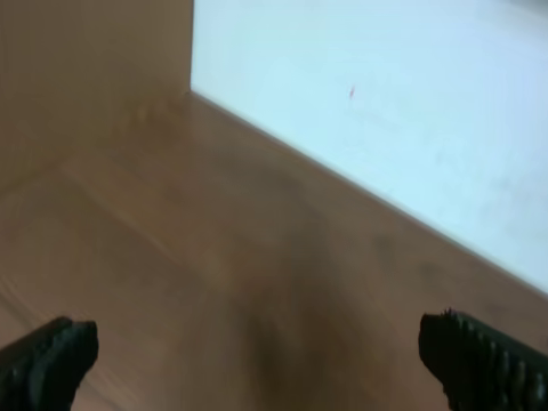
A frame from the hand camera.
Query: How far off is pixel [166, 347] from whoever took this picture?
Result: Close to 484 millimetres.
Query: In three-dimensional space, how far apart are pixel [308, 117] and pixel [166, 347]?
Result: Best guess: 470 millimetres.
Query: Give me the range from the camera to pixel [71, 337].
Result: Depth: 88 millimetres.
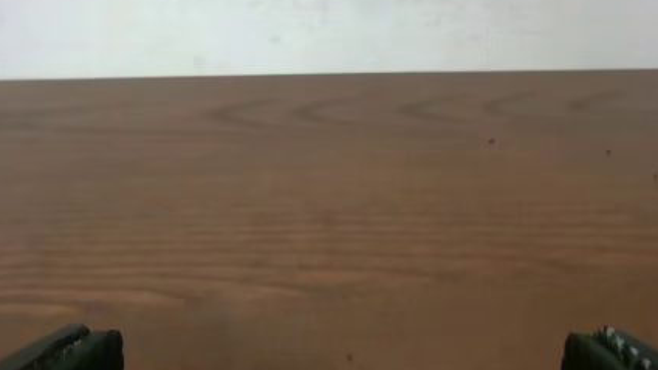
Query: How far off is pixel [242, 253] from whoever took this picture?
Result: Close to 347 millimetres.
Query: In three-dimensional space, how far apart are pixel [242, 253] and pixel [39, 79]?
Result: Best guess: 380 millimetres.
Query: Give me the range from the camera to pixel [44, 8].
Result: Depth: 527 millimetres.
